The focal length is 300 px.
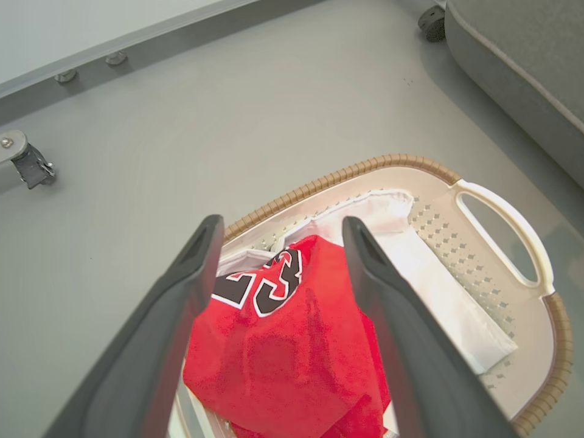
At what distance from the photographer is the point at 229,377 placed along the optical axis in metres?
0.220

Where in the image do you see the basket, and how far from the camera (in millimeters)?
(402, 161), 305 millimeters

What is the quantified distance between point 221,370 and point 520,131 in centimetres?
59.0

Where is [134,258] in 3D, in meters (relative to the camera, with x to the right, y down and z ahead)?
(-0.232, 0.058, 0.420)

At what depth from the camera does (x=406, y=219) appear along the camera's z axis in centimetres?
35.7

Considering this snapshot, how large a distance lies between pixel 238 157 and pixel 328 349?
0.356 metres

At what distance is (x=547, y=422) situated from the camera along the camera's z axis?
34.1cm

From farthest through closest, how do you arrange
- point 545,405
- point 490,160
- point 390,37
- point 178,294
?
point 390,37
point 490,160
point 545,405
point 178,294

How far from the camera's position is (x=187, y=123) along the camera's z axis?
51.8 centimetres

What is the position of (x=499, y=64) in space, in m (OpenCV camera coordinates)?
(0.294, -0.219, 0.428)

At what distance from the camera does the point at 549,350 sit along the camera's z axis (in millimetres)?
237

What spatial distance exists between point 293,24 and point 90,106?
1.433 ft

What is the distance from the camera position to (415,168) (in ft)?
1.008

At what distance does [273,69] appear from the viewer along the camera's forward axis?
1.871ft

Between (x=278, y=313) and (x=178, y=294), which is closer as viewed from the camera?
(x=178, y=294)

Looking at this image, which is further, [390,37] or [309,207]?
[390,37]

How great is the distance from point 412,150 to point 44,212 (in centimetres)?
60.8

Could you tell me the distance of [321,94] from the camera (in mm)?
545

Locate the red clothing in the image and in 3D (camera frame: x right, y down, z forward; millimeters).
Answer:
[280,353], at (-9, 103, 220)
